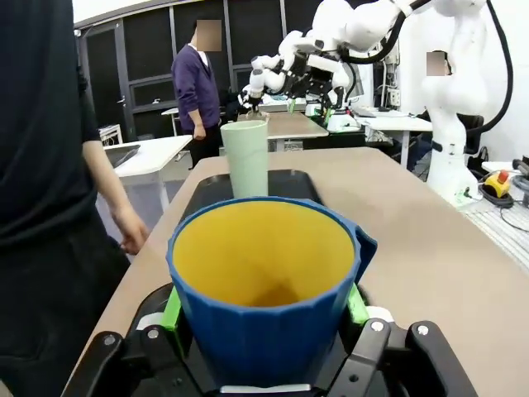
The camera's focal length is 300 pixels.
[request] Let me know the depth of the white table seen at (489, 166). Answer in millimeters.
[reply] 1011
